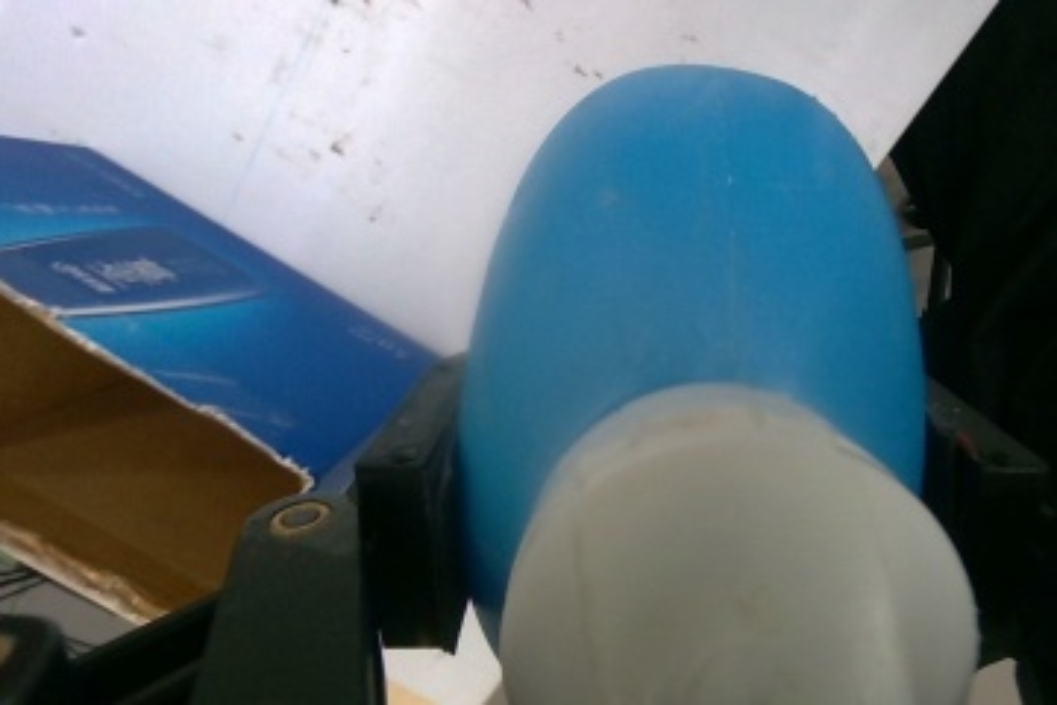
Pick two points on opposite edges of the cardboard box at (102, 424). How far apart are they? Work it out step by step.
Actual span ≈ 18.4 cm
Edge pixels: (23, 559), (220, 228)
Span in pixels = sqrt((220 - 23)^2 + (559 - 228)^2) = 385 px
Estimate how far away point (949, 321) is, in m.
0.476
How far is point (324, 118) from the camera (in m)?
0.356
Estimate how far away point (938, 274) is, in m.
0.852
